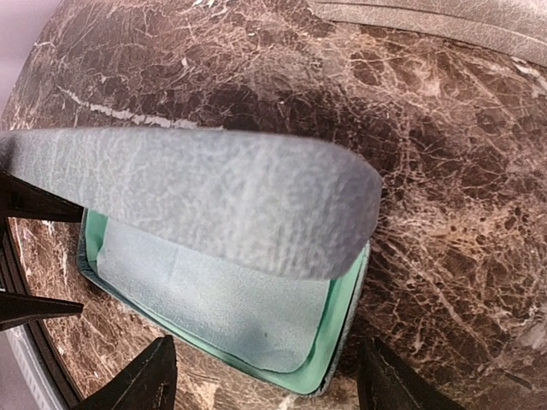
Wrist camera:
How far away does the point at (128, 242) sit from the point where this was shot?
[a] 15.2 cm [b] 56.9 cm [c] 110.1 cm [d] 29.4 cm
[a]
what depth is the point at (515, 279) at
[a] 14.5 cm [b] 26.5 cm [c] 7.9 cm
[c]
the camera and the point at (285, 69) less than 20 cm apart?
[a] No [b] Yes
[b]
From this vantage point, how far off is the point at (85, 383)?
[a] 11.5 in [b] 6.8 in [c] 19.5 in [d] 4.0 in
[b]
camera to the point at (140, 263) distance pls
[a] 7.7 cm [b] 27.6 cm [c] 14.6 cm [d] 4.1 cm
[c]
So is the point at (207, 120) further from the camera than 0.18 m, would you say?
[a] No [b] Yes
[a]
